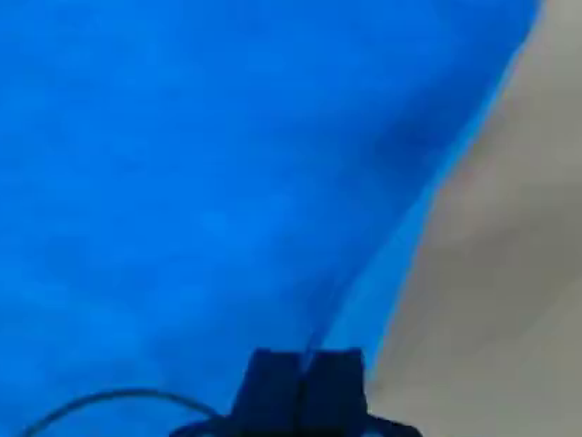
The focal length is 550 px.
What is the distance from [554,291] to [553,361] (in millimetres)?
40

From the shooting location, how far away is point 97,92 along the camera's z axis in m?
0.252

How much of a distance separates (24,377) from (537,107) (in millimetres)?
298

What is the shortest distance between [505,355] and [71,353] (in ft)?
0.748

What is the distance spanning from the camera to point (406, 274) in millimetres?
263

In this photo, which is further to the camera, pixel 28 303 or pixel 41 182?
pixel 28 303

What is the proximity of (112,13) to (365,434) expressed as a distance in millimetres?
209

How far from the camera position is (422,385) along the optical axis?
0.929 feet

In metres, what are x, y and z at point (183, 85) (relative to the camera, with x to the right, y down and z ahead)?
(-0.047, -0.059, 0.245)

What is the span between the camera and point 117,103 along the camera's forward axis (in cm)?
25.2

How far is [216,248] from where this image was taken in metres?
0.270

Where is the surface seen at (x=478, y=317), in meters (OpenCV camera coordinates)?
(0.094, 0.050, 0.266)

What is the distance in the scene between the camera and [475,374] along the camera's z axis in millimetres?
277

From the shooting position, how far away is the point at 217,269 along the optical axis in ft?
0.898

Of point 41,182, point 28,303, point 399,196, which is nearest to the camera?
point 399,196

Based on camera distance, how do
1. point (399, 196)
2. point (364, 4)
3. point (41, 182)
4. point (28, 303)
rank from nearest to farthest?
point (364, 4) < point (399, 196) < point (41, 182) < point (28, 303)

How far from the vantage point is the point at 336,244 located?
10.27 inches

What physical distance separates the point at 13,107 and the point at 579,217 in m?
0.266

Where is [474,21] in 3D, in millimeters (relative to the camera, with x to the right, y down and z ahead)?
(77, -82, 219)

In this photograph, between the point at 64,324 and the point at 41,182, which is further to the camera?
the point at 64,324

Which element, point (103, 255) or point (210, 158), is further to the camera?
point (103, 255)

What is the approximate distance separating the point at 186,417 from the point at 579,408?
21.1cm

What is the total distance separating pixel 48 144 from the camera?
264 mm
